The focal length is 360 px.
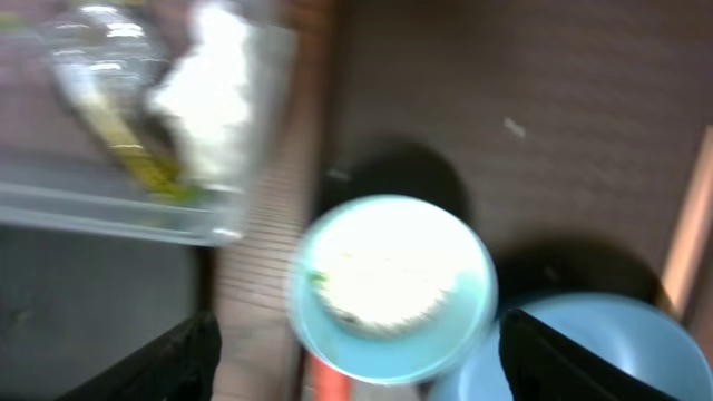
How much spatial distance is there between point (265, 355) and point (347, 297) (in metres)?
0.083

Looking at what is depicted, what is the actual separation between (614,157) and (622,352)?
0.145 meters

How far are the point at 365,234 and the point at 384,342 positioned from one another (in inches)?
3.11

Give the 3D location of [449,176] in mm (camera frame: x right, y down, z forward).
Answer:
(62, -17, 250)

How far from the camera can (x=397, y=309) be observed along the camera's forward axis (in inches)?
10.05

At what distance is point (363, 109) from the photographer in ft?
0.786

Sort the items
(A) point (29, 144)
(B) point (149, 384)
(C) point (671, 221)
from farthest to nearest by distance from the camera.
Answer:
(C) point (671, 221), (A) point (29, 144), (B) point (149, 384)

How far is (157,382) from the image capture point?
0.068 meters

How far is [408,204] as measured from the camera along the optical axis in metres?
0.231

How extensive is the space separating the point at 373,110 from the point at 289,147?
0.061m

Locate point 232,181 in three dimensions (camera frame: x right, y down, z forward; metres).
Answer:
(-0.079, -0.013, 0.226)

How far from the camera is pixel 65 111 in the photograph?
23.3 centimetres

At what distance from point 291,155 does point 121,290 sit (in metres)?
0.156

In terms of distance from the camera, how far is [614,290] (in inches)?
10.73

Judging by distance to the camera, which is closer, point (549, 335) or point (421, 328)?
point (549, 335)

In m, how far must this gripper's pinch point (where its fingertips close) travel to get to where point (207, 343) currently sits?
0.037

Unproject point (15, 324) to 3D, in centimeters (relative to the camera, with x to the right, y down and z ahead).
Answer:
(-24.8, 8.9, 25.8)

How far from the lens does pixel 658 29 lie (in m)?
0.236

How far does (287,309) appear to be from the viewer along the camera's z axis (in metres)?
0.265

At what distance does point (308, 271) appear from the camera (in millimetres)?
231

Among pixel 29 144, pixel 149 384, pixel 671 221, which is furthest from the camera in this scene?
pixel 671 221

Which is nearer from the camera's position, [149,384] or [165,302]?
[149,384]

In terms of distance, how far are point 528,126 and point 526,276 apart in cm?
11.0

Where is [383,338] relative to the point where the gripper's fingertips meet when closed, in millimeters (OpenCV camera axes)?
(18, 63, 161)

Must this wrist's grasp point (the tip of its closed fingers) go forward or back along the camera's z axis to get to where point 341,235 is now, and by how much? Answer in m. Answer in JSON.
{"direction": "forward", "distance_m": 0.146}

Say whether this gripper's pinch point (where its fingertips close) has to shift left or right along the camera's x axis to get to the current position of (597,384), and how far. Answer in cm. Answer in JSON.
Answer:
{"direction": "right", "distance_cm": 4.0}

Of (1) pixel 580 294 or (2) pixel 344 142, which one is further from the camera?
(1) pixel 580 294
